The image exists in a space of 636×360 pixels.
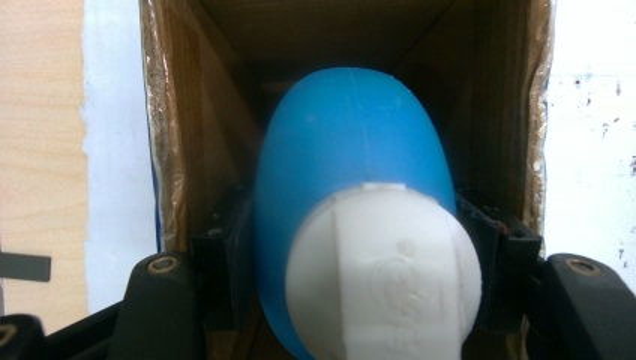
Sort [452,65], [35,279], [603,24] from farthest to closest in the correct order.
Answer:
[35,279], [603,24], [452,65]

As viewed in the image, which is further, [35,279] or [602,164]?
[35,279]

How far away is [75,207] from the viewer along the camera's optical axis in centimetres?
26.3

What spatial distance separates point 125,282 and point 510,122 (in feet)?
0.949

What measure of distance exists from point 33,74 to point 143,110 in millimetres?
96

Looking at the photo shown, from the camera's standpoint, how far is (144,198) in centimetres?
25.5

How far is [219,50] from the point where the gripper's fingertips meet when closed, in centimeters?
7.6

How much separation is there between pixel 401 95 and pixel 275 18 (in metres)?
0.047

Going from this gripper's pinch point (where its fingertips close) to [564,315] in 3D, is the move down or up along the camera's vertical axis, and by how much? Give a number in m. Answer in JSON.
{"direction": "down", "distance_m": 0.017}

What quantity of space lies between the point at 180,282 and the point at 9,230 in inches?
12.11

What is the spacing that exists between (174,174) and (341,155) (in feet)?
0.149

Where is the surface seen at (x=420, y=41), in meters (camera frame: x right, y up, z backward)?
(0.043, 0.058, -0.136)

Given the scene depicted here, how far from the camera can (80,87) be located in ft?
0.835

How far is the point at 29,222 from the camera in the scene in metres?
0.266

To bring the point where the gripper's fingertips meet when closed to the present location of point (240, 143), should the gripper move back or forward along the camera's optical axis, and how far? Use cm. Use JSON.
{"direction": "forward", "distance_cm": 3.4}

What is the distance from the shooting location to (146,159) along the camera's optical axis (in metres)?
0.252

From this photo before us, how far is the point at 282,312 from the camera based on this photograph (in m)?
0.076

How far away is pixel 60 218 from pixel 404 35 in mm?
294

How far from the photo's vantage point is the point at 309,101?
0.267 feet

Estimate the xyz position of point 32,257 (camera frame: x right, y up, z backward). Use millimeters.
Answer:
(-237, -64, -268)

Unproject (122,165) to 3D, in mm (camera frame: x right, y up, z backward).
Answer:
(-153, 12, -253)

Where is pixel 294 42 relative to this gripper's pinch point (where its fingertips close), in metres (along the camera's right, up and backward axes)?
(-0.019, 0.065, -0.023)

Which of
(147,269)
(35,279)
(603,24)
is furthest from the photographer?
(35,279)

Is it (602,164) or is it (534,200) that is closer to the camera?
(534,200)

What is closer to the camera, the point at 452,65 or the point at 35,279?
the point at 452,65

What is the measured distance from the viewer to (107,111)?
25.0 cm

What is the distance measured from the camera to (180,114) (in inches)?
3.46
